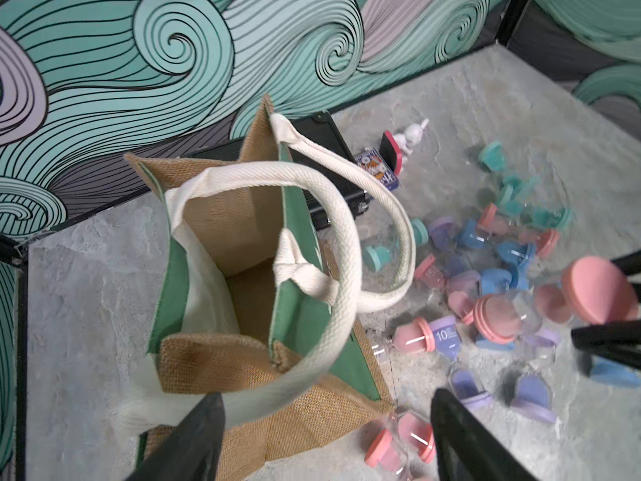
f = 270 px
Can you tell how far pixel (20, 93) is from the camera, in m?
Its depth is about 0.387 m.
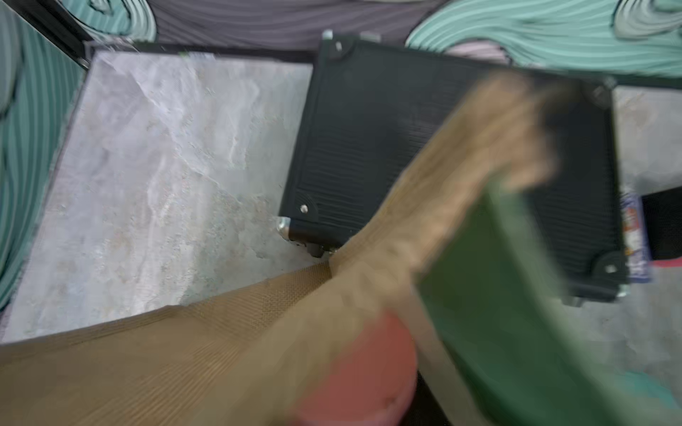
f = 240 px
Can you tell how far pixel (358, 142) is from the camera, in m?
Its depth is about 0.221 m.
